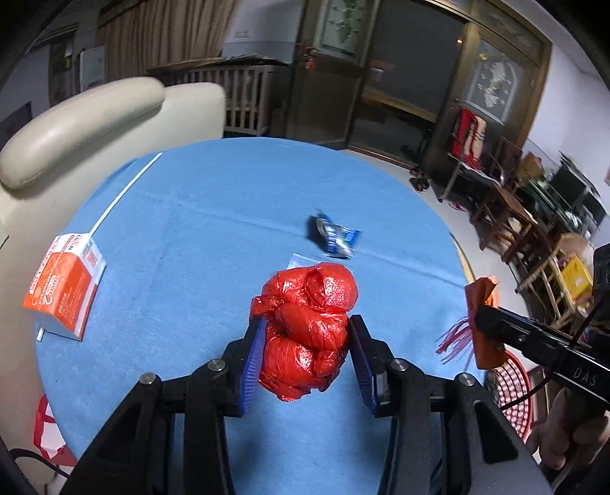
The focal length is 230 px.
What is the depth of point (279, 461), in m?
0.181
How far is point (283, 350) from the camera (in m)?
0.106
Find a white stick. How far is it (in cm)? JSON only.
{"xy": [153, 160], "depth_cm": 52.5}
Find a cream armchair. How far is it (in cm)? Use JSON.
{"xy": [149, 109], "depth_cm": 47.0}
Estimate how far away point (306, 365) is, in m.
0.103
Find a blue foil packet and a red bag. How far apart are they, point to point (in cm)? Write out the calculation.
Blue foil packet: at (339, 239), depth ≈ 37.8 cm
Red bag: at (304, 305), depth ≈ 11.6 cm
Gap in the image plane ≈ 8.2 cm
Depth gap = 37.8 - 11.6 = 26.2 cm
Total distance = sqrt(gap in the image plane^2 + depth gap^2) = sqrt(8.2^2 + 26.2^2) = 27.5 cm
